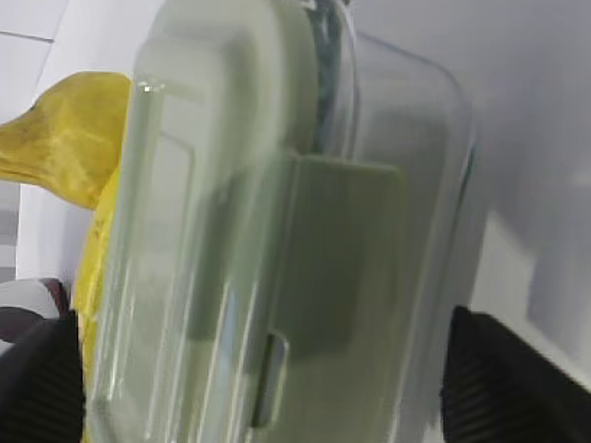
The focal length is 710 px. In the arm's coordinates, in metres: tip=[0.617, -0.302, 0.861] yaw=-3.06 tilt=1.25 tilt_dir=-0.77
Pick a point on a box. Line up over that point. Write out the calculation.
Box: pixel (278, 294)
Spot straight below the gripper: (502, 374)
Error right in the picture ≈ -0.002 m
Error up in the picture ≈ 0.012 m
Picture right, in the arm's axes = (cos(yaw), sin(yaw)) = (cos(-3.06), sin(-3.06)) = (-0.997, -0.082)
Picture up, in the arm's axes = (-sin(yaw), cos(yaw)) = (0.082, -0.997)
Move = error right × picture right + error up × picture up = -0.002 × (-0.997, -0.082) + 0.012 × (0.082, -0.997) = (0.003, -0.012) m
Goal = tip + move = (0.617, -0.302) + (0.003, -0.012) = (0.620, -0.314) m
Distance to move = √(0.003² + (-0.012)²) = 0.012 m
Lined up before moving (within 0.02 m)? 0.012 < 0.02, so yes
